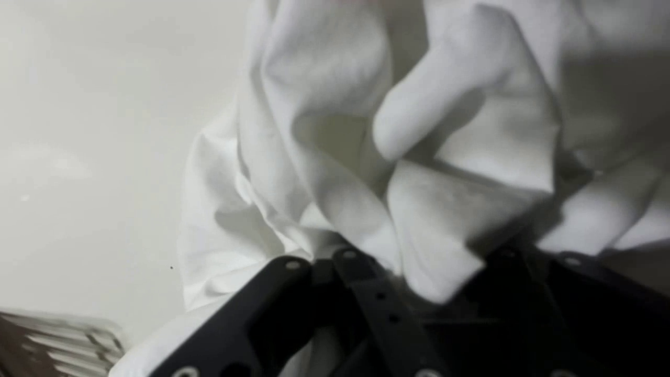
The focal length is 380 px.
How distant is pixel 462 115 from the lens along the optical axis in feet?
0.43

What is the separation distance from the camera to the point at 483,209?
117mm

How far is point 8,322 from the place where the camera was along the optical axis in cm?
29.0

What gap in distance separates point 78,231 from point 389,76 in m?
0.22

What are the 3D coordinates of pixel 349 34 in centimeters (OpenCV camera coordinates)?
(0.4, -5.3, 13.0)

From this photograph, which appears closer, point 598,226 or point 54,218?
point 598,226

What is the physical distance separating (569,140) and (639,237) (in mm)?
37

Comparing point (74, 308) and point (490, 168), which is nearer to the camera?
point (490, 168)

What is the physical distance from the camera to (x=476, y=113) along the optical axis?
0.13m

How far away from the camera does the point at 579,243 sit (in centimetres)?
12.2

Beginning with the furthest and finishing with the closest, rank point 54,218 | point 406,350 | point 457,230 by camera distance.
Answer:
point 54,218 → point 457,230 → point 406,350

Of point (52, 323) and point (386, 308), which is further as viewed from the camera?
point (52, 323)

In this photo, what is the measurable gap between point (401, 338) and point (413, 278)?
0.124ft

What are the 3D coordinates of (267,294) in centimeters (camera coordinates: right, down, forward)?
(-1.9, 2.9, 10.6)

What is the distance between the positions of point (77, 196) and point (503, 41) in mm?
237

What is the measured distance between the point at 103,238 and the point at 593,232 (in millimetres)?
256

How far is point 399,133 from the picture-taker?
0.13 m

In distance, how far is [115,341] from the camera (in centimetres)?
28.8

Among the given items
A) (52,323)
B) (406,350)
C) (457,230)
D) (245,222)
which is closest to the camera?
(406,350)

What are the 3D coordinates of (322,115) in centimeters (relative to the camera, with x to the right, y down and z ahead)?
(-0.5, -2.6, 13.4)

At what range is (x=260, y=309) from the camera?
0.10 meters

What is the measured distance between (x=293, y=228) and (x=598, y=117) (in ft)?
0.36

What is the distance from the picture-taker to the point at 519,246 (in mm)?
128
